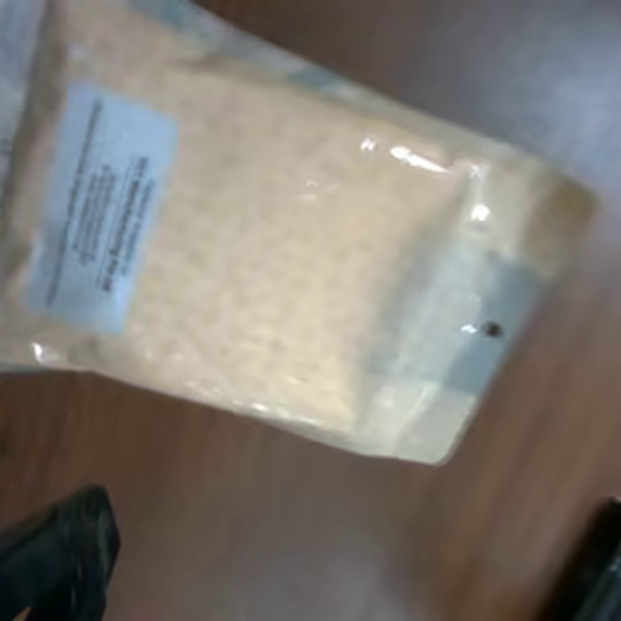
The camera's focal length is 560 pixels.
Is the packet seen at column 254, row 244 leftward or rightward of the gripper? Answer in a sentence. To bring the tool in line with the packet seen at column 254, row 244, nudge it left.
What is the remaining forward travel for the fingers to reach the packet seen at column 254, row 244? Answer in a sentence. Depth-wise, along the approach, the packet seen at column 254, row 244 lies in front of the fingers by 12.6 cm.
